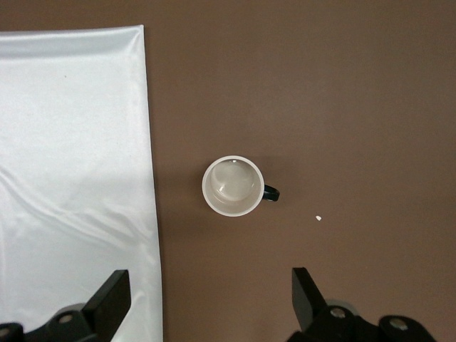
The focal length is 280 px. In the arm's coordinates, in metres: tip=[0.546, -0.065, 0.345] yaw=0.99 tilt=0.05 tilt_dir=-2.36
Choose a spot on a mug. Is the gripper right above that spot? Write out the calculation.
Mug: pixel (235, 188)
Going straight down, the gripper lands at: (230, 184)
Offset right in the image ~ 0.008 m
Offset up in the image ~ -0.007 m
Image right, in the arm's axes = (cos(yaw), sin(yaw)) = (cos(0.99), sin(0.99)) = (0.549, 0.836)
Image up, in the arm's axes = (-sin(yaw), cos(yaw)) = (-0.836, 0.549)
Move = offset right * image right + offset up * image up = 0.008 * (0.549, 0.836) + (-0.007) * (-0.836, 0.549) = (0.010, 0.003) m
New position = tip + move = (0.546, -0.065) + (0.010, 0.003) = (0.556, -0.062) m
Length of the move = sqrt(0.010**2 + 0.003**2) = 0.010 m
Lined up (within 0.02 m)? 0.010 < 0.02, so yes
